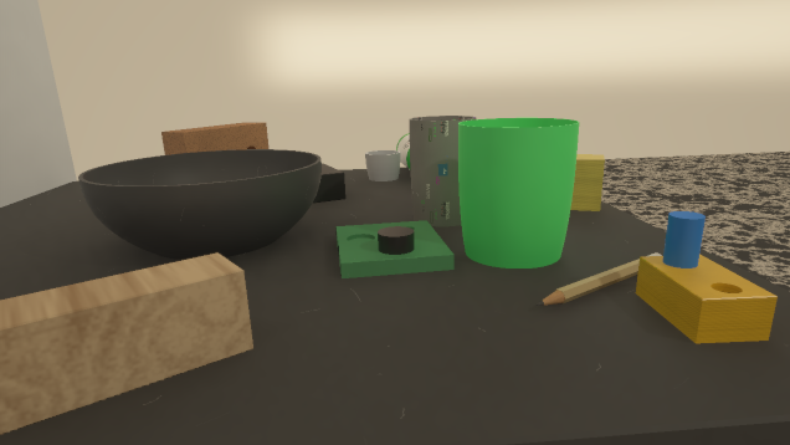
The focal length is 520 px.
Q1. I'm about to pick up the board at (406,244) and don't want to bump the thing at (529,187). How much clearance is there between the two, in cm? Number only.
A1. 1.7

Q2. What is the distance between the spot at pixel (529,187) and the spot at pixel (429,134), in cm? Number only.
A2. 15.3

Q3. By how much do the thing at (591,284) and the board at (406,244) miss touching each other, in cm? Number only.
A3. 8.9

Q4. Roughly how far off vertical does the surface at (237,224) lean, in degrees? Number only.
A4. 29

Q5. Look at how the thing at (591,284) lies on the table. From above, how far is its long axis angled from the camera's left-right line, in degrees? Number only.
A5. 34

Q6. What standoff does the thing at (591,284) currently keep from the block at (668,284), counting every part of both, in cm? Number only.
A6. 1.6

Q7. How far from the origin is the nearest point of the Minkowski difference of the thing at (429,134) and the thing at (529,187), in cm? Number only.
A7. 4.8

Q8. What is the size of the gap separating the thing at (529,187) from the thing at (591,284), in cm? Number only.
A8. 4.7

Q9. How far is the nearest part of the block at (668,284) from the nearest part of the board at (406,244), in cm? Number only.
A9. 13.3

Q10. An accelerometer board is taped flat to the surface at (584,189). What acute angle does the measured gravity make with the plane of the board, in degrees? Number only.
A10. 0

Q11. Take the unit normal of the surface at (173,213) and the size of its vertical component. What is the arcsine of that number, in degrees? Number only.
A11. 15

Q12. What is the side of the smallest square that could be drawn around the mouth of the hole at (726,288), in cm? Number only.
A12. 1.6

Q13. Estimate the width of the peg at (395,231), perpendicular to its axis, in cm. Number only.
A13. 3.0

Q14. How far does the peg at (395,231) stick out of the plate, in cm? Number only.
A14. 1.5

